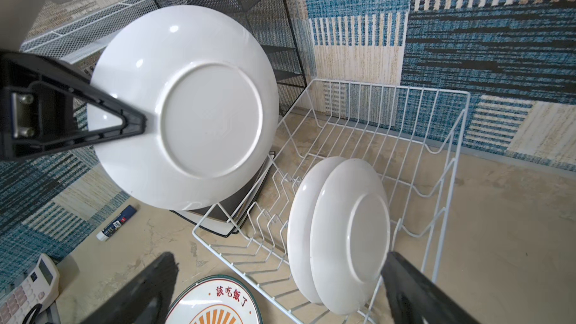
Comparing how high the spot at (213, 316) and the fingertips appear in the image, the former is lower.
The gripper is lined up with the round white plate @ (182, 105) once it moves 3.2 inches left and 1.3 inches up.
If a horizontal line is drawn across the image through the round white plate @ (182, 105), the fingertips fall below it.
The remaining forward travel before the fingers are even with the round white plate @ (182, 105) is 4.7 inches.
